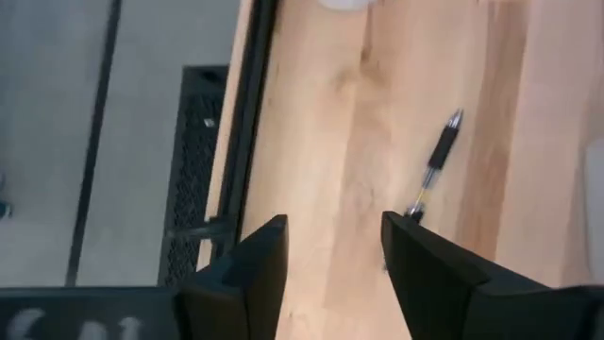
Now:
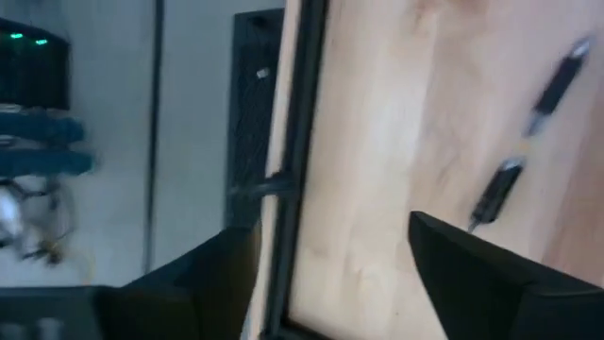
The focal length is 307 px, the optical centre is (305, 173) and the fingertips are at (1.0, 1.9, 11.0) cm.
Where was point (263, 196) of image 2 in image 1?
[200, 240]
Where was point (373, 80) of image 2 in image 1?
[302, 137]
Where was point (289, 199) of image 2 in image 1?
[225, 243]
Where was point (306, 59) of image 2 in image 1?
[245, 115]
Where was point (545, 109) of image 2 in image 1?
[436, 166]
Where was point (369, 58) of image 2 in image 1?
[299, 117]
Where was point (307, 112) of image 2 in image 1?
[244, 163]
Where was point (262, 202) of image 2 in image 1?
[199, 245]
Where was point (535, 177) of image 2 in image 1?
[432, 221]
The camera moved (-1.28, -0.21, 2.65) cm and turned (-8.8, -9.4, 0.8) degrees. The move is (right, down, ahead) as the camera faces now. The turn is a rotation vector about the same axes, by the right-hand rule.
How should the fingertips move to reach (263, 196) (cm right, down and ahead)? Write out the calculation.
Same point in image 1: (200, 240)
Lens distortion: small
Without the rotation = (200, 240) rotated by (8.8, 9.4, -0.8) degrees = (256, 191)
Shift in x = 256 − 263 = -7 px, too small to triangulate
Depth ≈ 29.1 cm
Right of the camera = (x − centre x) × depth ÷ focal length = (263 − 305) × 29.1 ÷ 307 = -4.0 cm
Down from the camera = (y − centre y) × depth ÷ focal length = (196 − 173) × 29.1 ÷ 307 = 2.2 cm
Offset = (right, down, depth) − fingertips = (-4.0, 2.2, 29.1) − (1.0, 1.9, 11.0) = (-5.0, 0.3, 18.1) cm
Between the fingers? no
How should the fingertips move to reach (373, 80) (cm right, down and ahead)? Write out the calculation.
Same point in image 1: (302, 137)
Lens distortion: small
Without the rotation = (302, 137) rotated by (8.8, 9.4, -0.8) degrees = (353, 87)
Shift in x = 353 − 373 = -20 px
Pixels from centre = 353 − 305 = 48 px
Depth = (focal length × move right − pixels from centre × move ahead) ÷ shift = (307 × (-1.28) − 48 × 2.65) ÷ (-20) = (-392.96 − 127.2) ÷ (-20) = -520.16 ÷ (-20) = 26.0 cm
Right of the camera = (x − centre x) × depth ÷ focal length = (373 − 305) × 26.0 ÷ 307 = 5.8 cm
Down from the camera = (y − centre y) × depth ÷ focal length = (80 − 173) × 26.0 ÷ 307 = -7.9 cm
Offset = (right, down, depth) − fingertips = (5.8, -7.9, 26.0) − (1.0, 1.9, 11.0) = (4.8, -9.8, 15.0) cm
Between the fingers? no
